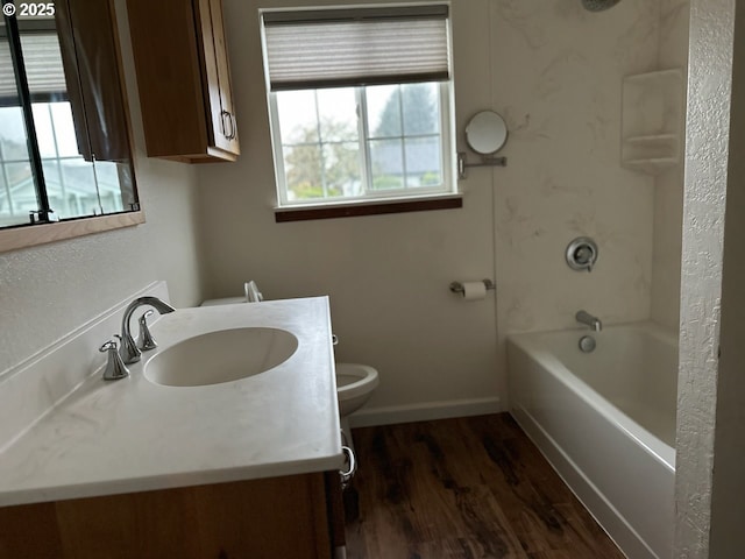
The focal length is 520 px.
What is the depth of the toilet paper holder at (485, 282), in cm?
257.6
